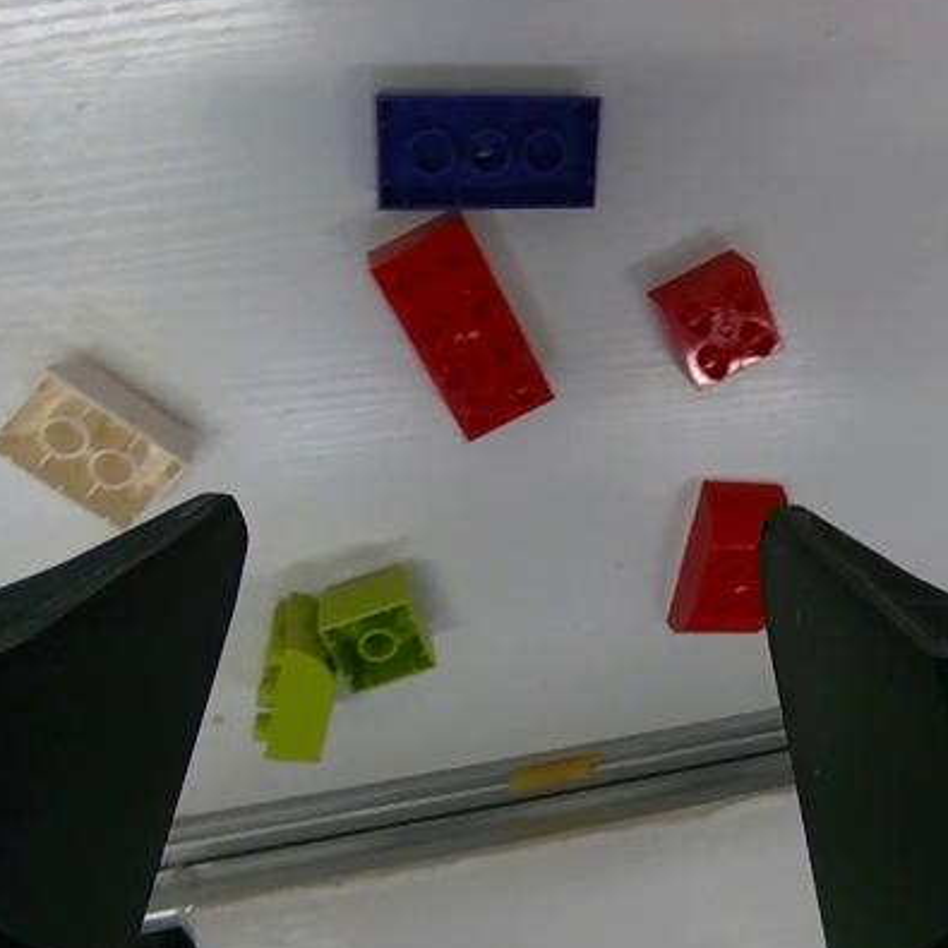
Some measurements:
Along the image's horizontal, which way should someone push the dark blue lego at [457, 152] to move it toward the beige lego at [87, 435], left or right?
Left
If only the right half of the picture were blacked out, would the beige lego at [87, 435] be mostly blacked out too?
No
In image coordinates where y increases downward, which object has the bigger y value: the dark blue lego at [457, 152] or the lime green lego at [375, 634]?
The lime green lego
